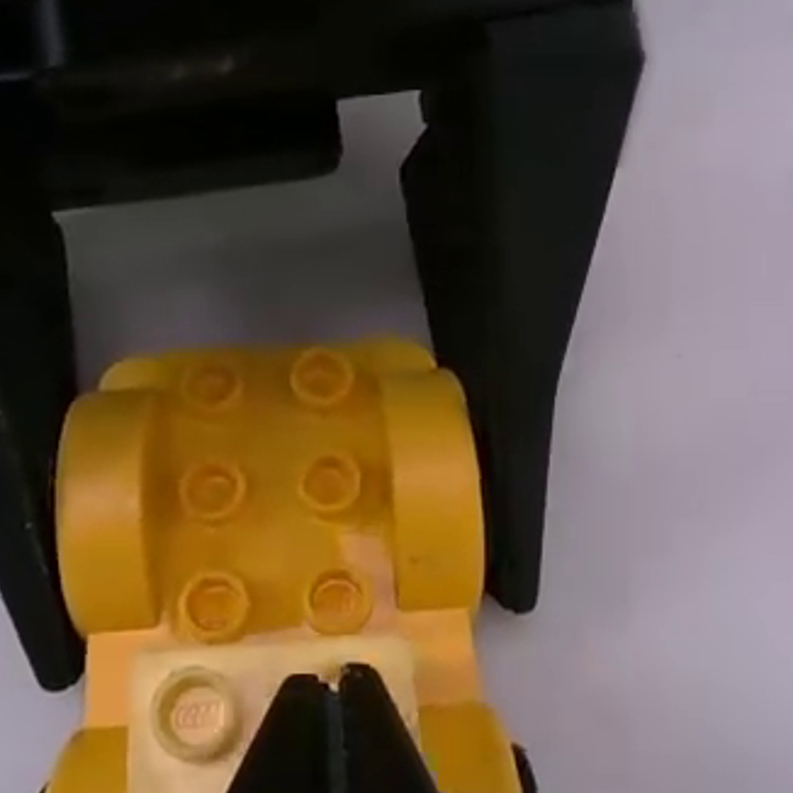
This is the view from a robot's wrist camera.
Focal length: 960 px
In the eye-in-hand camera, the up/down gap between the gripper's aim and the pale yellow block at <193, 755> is 0.011 metres down.
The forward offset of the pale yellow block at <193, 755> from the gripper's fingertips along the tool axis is 0.006 metres.
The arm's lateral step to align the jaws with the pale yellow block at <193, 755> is 0.015 metres left.
